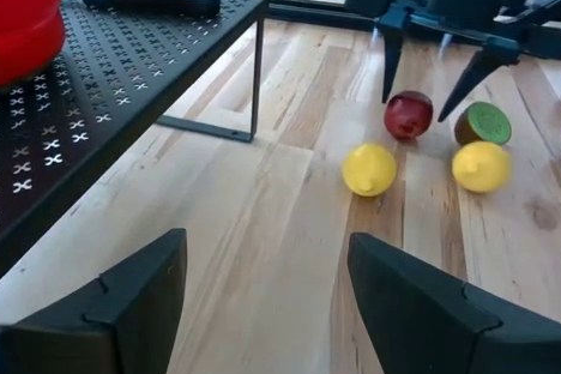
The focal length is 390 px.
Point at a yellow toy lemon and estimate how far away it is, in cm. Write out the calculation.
Pixel: (371, 162)
Edges: (350, 188), (387, 151)
Size in the image = sqrt((387 - 350)^2 + (188 - 151)^2) = 52 px
Real size: about 4.4 cm
Distance from the camera = focal length * real size / size in the image = 390 * 4.4 / 52 = 33.0 cm
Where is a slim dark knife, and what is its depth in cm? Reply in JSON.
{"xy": [198, 4], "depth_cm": 26.8}
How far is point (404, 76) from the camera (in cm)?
51.7
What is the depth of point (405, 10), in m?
0.339
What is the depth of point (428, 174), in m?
0.358
